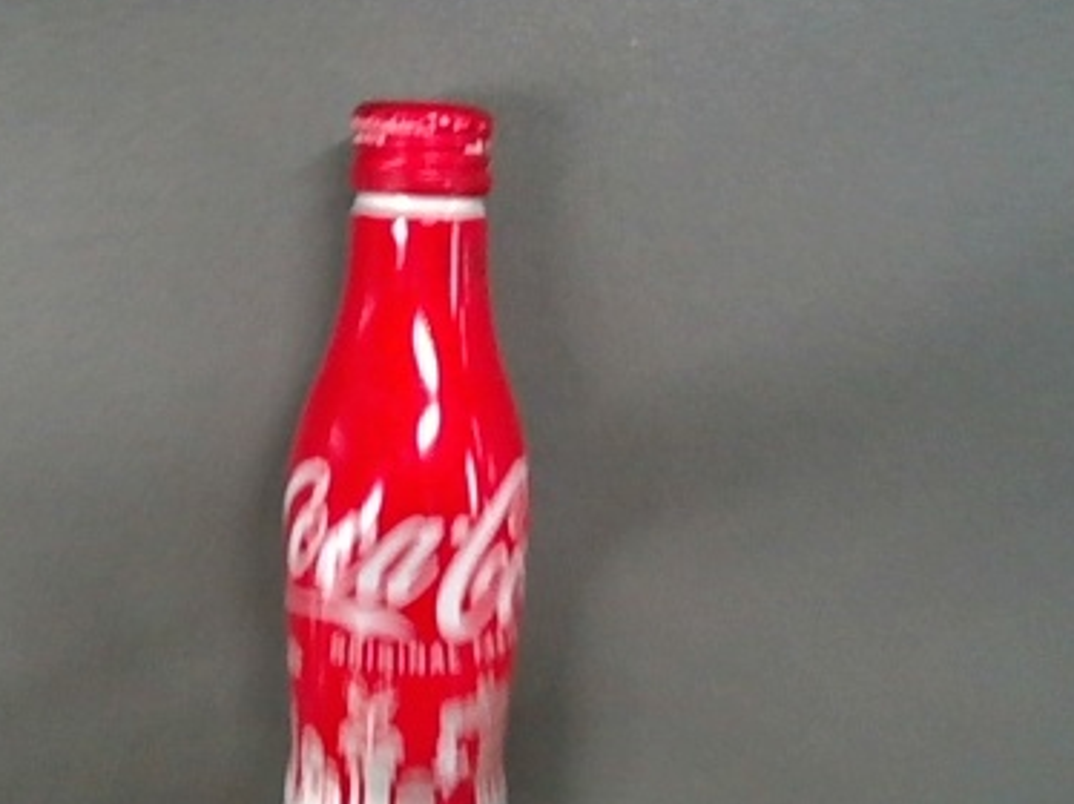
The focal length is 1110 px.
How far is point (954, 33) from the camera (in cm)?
24.4
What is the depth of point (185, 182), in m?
0.243
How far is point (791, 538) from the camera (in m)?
0.275
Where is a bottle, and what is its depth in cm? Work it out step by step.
Position in the image: (409, 460)
Endpoints: (285, 541), (524, 541)
Span in the image = 524 - 285 = 239 px
Physical span: about 4.9 cm
Depth = focal length * physical span / span in the image = 1110 * 4.9 / 239 = 22.8 cm
